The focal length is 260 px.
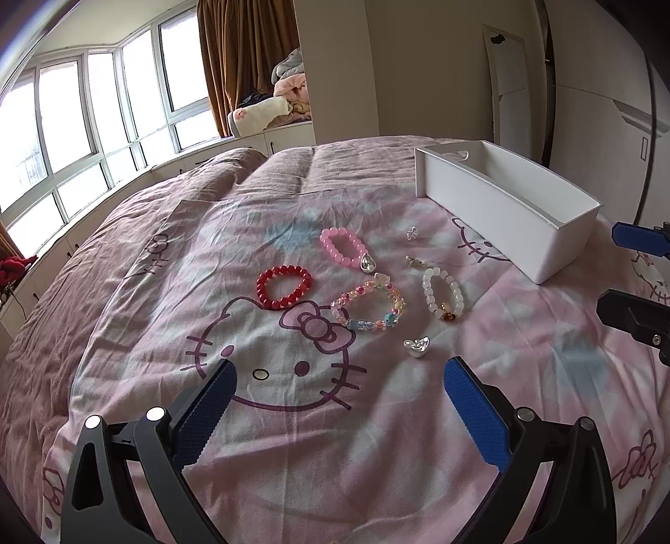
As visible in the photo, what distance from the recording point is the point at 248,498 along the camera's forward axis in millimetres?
131

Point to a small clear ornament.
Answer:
(413, 233)

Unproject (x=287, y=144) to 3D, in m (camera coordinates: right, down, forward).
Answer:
(-0.361, -1.021, 1.593)

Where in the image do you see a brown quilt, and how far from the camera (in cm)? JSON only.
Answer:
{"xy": [140, 216], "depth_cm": 65.7}

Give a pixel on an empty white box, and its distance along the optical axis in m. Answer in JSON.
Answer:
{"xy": [507, 205], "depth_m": 0.261}

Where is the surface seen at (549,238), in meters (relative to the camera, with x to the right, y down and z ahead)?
(0.239, -0.057, 0.214)

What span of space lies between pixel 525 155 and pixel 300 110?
1.697 m

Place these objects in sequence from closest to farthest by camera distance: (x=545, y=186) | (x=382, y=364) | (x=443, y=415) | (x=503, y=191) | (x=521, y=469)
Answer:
1. (x=521, y=469)
2. (x=443, y=415)
3. (x=382, y=364)
4. (x=503, y=191)
5. (x=545, y=186)

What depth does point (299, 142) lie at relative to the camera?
62.18 inches

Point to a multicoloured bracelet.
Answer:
[369,306]

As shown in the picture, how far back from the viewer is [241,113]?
4.614 feet

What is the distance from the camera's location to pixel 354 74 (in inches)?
41.38

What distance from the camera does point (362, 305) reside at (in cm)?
27.6

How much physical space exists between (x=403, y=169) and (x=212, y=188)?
0.472m

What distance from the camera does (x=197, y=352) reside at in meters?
0.217

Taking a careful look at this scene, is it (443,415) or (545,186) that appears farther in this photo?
(545,186)

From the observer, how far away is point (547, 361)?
0.184 m

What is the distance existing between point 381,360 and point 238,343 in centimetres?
13.6

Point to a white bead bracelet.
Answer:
(443, 294)

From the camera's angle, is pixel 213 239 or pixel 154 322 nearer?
pixel 154 322

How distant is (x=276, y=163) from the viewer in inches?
27.33

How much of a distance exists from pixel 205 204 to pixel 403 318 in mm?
460

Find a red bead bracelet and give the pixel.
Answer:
[284,287]
